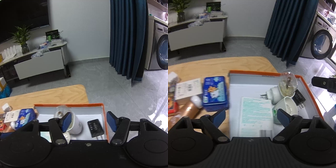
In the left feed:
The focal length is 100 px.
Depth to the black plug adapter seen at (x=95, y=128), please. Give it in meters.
Around 0.245 meters

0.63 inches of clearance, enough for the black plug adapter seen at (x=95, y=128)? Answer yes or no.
No

